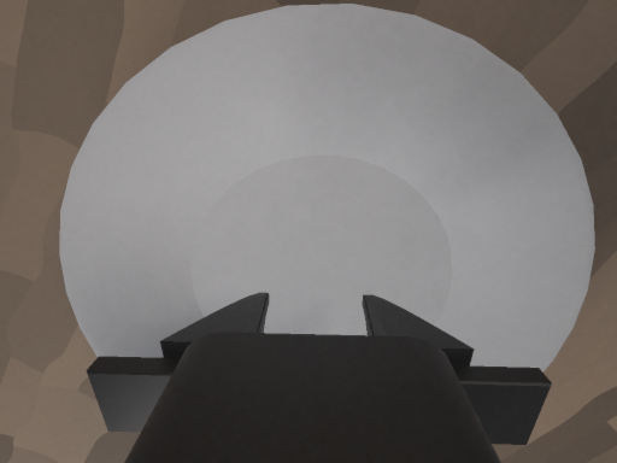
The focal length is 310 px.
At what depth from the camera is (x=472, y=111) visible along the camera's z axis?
114 mm

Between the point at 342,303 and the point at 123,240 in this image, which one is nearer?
the point at 123,240

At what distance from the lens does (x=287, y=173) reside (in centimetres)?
13.8

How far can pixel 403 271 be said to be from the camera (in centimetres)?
15.7

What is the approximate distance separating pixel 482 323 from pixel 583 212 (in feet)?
0.229

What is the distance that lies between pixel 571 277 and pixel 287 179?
133 mm

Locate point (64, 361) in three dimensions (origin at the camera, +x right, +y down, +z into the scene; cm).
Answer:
(-15.2, 8.1, 19.1)

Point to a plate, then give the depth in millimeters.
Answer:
(329,188), 141 millimeters

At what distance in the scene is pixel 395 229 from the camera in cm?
14.8

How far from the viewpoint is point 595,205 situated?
0.476 feet

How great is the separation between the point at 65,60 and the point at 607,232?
0.258 m

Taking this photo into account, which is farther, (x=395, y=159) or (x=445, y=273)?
(x=445, y=273)

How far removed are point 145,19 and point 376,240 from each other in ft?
0.440

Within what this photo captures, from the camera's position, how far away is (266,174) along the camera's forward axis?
5.46 inches

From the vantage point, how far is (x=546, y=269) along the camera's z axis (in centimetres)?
13.8

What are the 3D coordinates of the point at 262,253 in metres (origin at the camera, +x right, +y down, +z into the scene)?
(-0.023, 0.011, 0.154)

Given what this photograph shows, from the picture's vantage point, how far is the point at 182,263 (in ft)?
0.512
